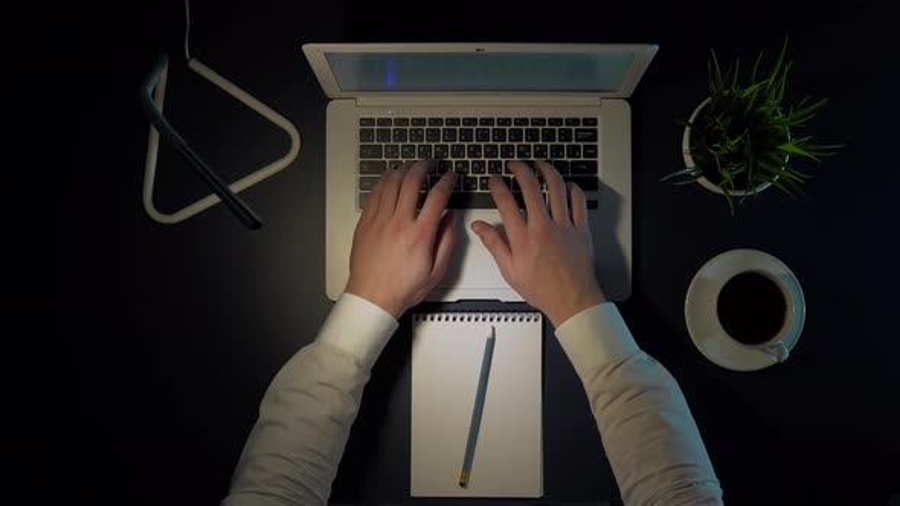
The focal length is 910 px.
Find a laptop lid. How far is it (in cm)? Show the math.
Location: (478, 70)
Opposite edges: (313, 70), (649, 64)
Size in the image = √((649 - 313)² + (70 - 64)²) = 336 px
Physical size ≈ 34.5 cm
Depth = focal length × physical size / size in the image = 910 × 34.5 / 336 = 93.4 cm
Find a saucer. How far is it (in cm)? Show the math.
Location: (710, 316)
Opposite edges: (711, 360), (765, 253)
Size in the image = √((765 - 711)² + (360 - 253)²) = 120 px
Physical size ≈ 12.8 cm
Depth = focal length × physical size / size in the image = 910 × 12.8 / 120 = 97.1 cm
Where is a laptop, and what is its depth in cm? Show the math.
Location: (481, 140)
Opposite edges: (328, 131), (630, 150)
Size in the image = √((630 - 328)² + (150 - 131)²) = 303 px
Physical size ≈ 32.6 cm
Depth = focal length × physical size / size in the image = 910 × 32.6 / 303 = 97.9 cm
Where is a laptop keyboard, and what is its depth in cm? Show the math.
Location: (478, 151)
Opposite edges: (359, 154), (597, 151)
Size in the image = √((597 - 359)² + (154 - 151)²) = 238 px
Physical size ≈ 25.6 cm
Depth = focal length × physical size / size in the image = 910 × 25.6 / 238 = 97.9 cm
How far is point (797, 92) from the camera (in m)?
1.02
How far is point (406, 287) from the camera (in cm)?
95.0
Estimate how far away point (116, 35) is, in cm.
103.7
